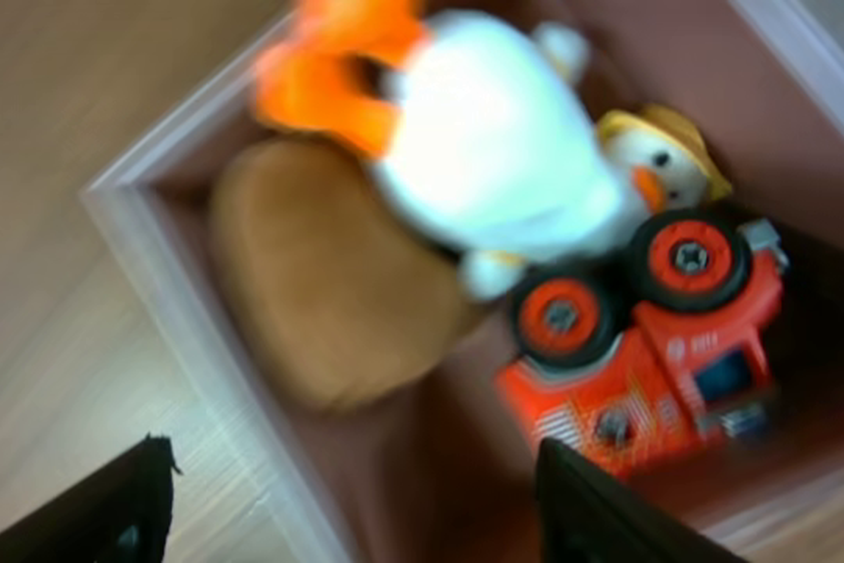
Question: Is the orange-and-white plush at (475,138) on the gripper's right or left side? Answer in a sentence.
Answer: Relative to the gripper, the orange-and-white plush at (475,138) is on the right.

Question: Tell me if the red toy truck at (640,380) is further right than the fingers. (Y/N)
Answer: Y

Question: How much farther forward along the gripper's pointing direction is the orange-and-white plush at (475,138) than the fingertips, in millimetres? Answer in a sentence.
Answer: In the pointing direction, the distance still to close between the jaws and the orange-and-white plush at (475,138) is 95 mm.

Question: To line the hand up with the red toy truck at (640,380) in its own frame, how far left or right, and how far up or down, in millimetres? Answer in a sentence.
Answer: The sideways and vertical offset from the gripper's axis to the red toy truck at (640,380) is 91 mm to the right and 27 mm down.

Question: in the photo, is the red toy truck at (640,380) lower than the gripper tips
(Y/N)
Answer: N.

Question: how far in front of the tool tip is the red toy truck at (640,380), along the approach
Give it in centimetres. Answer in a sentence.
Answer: The gripper's remaining advance to be level with the red toy truck at (640,380) is 6.0 cm.

